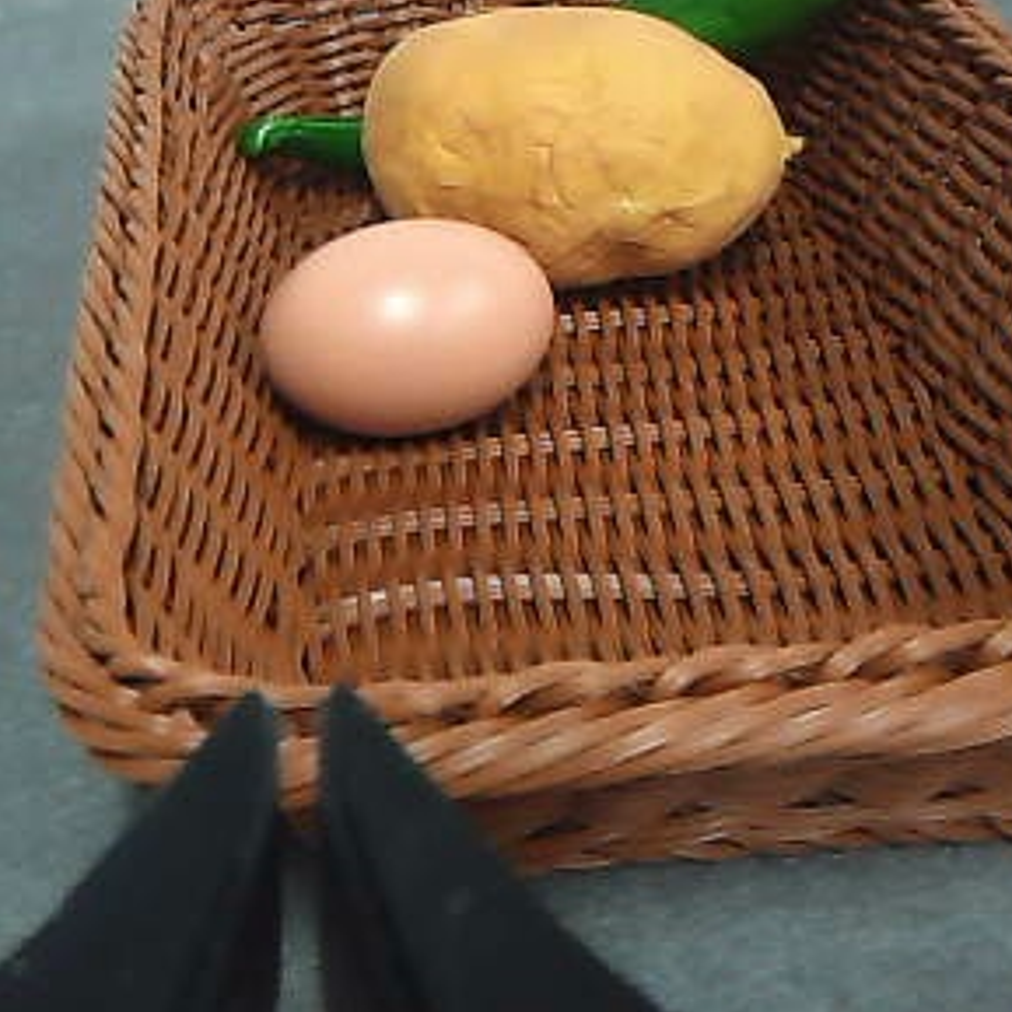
- Which direction, left or right, would a camera pan that heads away from the brown wicker basket located at [940, 513]?
- Left
- Which way should I slide the crop box to centre the brown wicker basket located at [940, 513], right or left?
- Right
